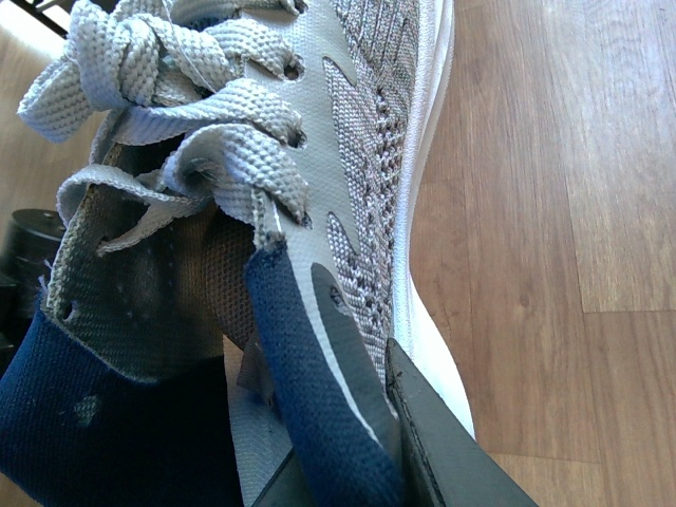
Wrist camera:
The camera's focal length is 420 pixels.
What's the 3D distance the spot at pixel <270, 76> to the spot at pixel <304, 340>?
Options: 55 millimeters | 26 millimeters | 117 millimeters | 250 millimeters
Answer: 55 millimeters
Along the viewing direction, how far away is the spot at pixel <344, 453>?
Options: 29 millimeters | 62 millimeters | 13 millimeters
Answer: 62 millimeters
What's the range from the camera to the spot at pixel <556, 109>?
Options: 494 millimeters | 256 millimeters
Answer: 494 millimeters
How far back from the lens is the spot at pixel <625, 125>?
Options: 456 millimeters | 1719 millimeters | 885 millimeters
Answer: 456 millimeters
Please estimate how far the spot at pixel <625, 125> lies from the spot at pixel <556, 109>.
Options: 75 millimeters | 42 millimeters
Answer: 75 millimeters
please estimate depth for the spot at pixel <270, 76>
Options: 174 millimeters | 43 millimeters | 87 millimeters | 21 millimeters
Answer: 87 millimeters
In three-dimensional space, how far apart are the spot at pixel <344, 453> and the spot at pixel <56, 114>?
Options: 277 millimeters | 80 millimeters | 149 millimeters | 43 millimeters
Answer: 80 millimeters
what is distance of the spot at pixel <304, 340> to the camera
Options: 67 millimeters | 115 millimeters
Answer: 67 millimeters
